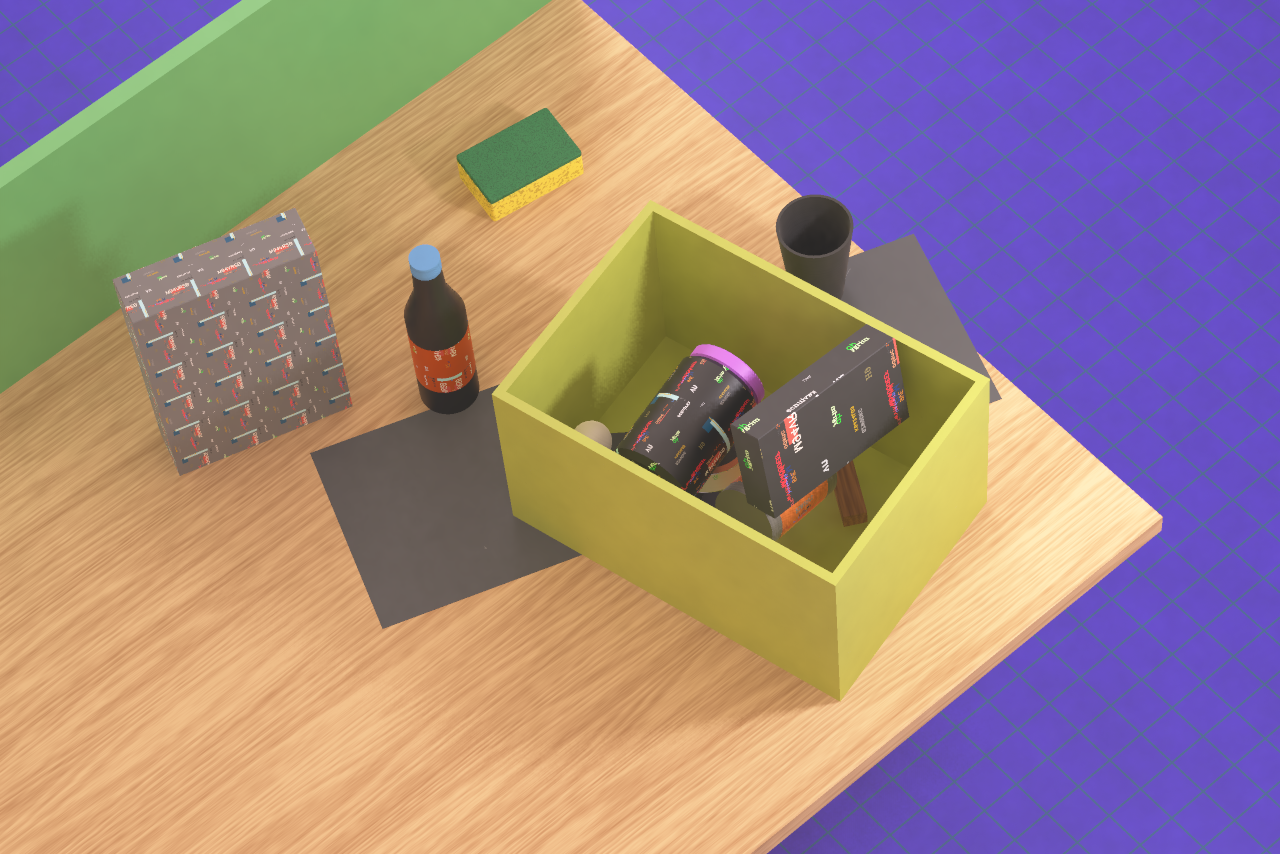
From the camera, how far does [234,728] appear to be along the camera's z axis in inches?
146.00

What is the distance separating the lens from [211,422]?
12.504ft

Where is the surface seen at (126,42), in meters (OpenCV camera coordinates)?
(-0.649, -0.486, 4.942)

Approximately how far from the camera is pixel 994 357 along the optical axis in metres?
4.610

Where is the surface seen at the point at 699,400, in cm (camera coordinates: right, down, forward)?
(5.5, -2.5, 363.6)

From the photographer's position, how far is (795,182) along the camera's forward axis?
476.2cm

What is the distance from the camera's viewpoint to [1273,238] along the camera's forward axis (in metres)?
4.674

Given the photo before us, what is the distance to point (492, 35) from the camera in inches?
162.00

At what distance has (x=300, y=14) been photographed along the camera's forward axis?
12.648ft

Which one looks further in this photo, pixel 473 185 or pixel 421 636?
pixel 473 185

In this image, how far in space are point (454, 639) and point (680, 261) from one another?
1.389 ft

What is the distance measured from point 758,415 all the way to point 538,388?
0.240m

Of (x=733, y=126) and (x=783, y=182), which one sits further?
(x=733, y=126)

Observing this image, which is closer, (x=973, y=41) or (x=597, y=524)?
(x=597, y=524)

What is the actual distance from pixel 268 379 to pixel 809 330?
529 millimetres

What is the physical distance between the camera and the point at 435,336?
3762 mm

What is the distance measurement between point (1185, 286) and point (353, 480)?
1245 mm
